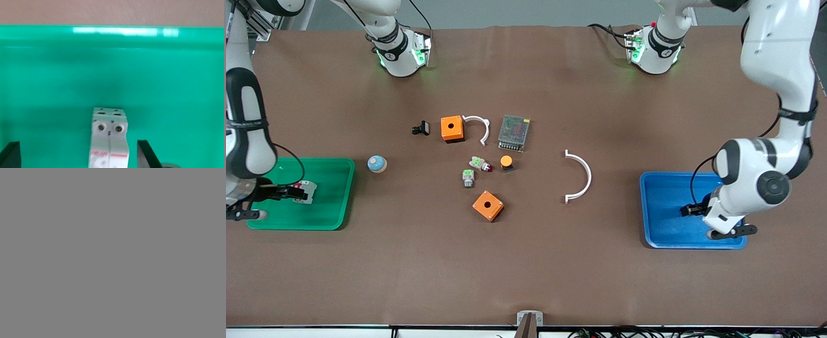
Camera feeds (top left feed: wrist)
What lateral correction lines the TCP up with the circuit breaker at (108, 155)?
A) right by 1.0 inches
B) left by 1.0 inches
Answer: A) right by 1.0 inches
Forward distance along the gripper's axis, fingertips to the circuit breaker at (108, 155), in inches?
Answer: 0.6 inches
